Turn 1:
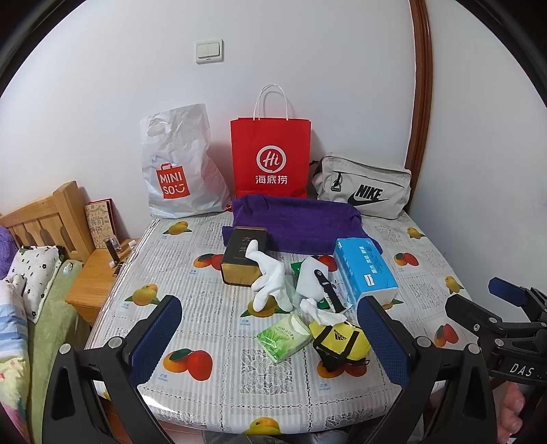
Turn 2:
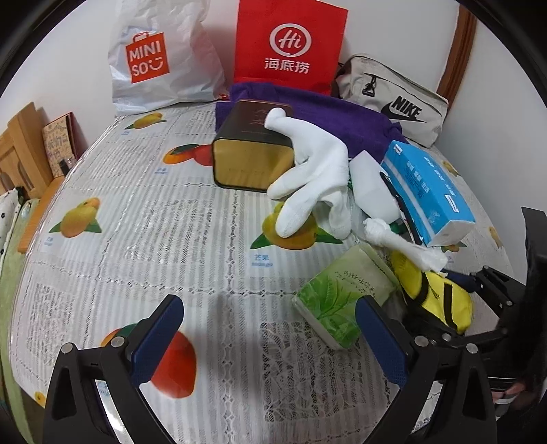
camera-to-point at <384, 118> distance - 39 cm
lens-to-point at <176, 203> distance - 20 cm
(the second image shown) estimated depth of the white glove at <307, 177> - 17 cm
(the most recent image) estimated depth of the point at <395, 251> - 16 cm
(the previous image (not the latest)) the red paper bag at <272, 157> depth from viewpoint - 58 cm
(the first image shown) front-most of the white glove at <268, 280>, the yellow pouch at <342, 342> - the yellow pouch
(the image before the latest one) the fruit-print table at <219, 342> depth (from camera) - 31 cm
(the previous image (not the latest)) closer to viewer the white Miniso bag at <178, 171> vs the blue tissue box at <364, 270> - the blue tissue box
